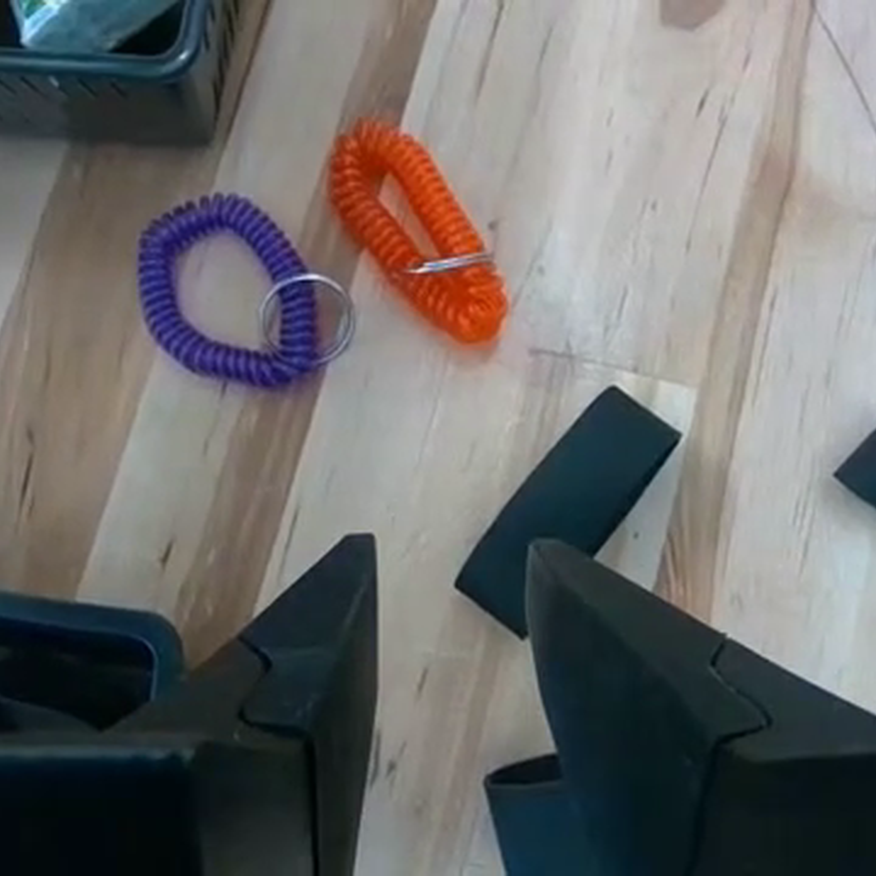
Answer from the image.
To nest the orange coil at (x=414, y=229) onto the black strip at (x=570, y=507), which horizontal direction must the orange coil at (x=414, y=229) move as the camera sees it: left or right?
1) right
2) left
1
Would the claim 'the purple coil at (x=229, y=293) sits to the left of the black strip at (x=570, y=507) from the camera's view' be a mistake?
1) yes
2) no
2
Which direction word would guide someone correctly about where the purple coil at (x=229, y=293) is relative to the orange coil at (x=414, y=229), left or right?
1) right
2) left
2
